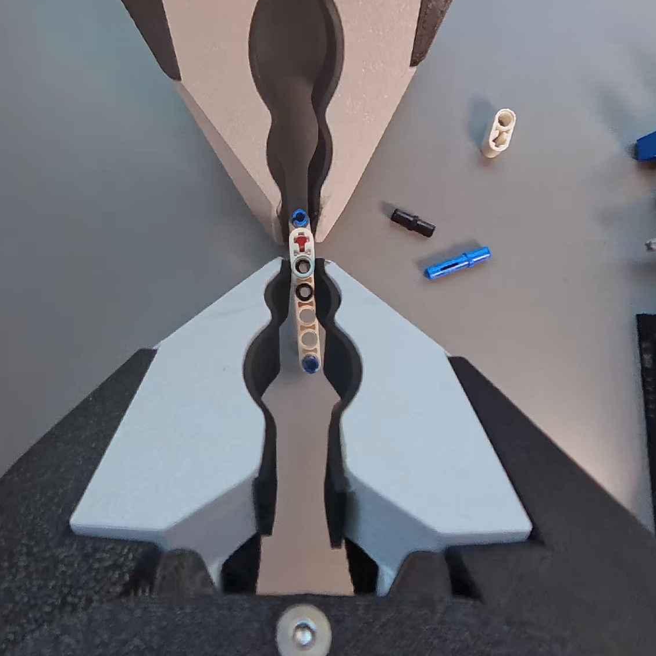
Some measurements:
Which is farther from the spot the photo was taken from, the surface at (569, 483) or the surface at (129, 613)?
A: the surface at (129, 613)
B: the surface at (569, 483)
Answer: B
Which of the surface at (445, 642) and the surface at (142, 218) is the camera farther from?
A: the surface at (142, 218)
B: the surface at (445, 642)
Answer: A
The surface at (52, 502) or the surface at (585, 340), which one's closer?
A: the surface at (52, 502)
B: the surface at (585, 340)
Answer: A
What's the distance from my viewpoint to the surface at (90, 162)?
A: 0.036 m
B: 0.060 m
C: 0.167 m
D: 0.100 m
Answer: C
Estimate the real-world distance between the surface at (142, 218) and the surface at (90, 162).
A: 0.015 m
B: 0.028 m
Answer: B
